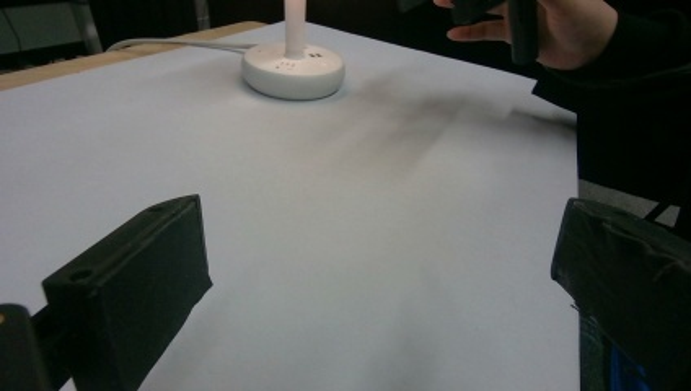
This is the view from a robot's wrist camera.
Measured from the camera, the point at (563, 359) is 179 millimeters away.
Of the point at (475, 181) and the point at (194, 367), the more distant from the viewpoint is the point at (475, 181).
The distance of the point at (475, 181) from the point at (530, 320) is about 131 millimeters.
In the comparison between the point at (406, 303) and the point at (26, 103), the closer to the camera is the point at (406, 303).
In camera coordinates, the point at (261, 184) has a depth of 265 millimeters.
